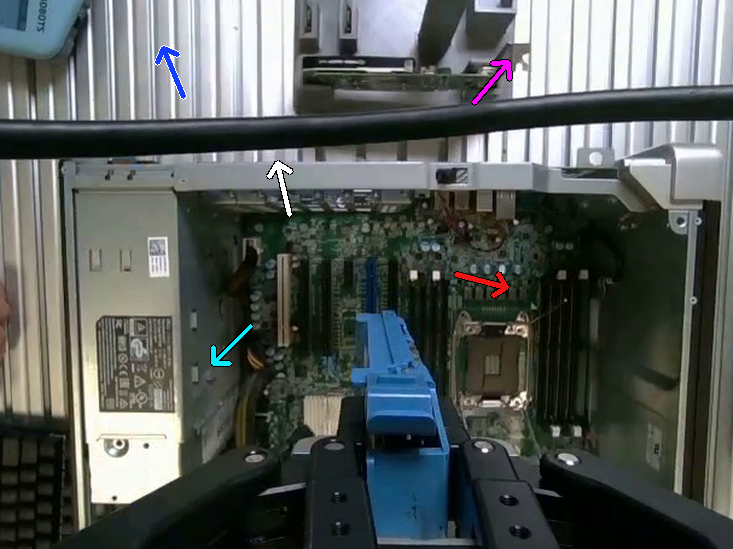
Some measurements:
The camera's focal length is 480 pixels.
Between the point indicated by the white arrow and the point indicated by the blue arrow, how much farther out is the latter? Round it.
16 cm
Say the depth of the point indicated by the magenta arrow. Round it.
43 cm
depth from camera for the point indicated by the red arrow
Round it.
45 cm
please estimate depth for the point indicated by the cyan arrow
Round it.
37 cm
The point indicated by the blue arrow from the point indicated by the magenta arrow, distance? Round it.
33 cm
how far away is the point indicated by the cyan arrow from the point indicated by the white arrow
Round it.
17 cm
